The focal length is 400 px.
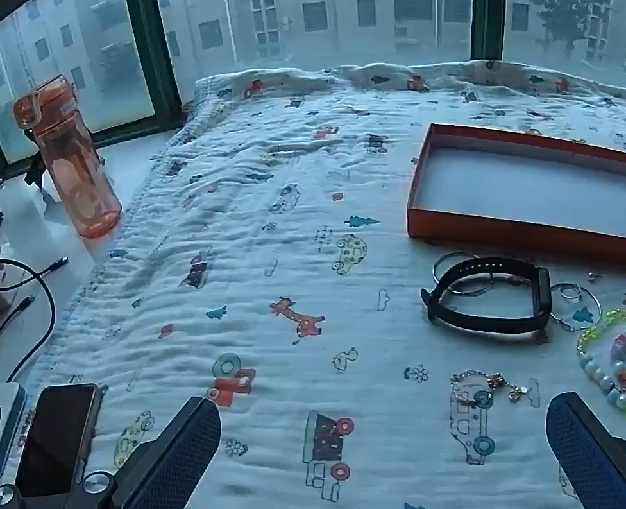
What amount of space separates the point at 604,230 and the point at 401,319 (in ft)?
0.773

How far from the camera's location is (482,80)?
58.4 centimetres

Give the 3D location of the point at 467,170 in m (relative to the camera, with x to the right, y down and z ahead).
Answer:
(0.173, -0.098, 0.417)

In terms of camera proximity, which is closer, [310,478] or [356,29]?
[310,478]

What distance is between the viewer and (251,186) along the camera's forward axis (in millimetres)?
459

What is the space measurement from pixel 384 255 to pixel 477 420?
0.166m

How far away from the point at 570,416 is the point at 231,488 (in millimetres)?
195

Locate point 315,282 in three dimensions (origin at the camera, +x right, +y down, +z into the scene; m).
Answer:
(0.002, 0.023, 0.324)

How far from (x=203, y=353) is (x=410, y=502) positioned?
0.181 meters

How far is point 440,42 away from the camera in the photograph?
0.611 m

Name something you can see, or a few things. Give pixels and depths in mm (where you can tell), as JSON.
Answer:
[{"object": "phone", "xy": [58, 436], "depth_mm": 239}, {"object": "orange water bottle", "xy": [74, 157]}, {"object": "black wristband", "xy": [484, 295], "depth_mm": 283}, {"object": "small silver chain bracelet", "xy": [487, 385]}, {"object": "empty shallow orange box", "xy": [561, 237], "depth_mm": 288}]

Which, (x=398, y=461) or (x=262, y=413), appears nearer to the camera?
(x=398, y=461)

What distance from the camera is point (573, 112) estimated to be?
1.701ft

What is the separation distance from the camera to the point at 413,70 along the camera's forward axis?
62.0 centimetres

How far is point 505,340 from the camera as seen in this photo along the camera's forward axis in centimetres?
24.8

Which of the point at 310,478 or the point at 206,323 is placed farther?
the point at 206,323

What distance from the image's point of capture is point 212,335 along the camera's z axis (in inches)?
11.73

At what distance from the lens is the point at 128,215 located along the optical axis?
470mm
